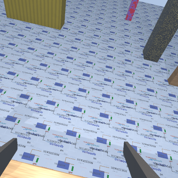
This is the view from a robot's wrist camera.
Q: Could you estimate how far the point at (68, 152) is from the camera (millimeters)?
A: 1007 millimeters.
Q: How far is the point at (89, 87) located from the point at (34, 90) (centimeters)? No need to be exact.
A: 49 centimeters.
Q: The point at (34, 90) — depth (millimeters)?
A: 1322 millimeters.
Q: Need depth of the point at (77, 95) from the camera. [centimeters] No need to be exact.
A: 137 centimeters.
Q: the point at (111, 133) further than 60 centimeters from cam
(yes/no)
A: Yes.
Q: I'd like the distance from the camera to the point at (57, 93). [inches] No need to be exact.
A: 53 inches.
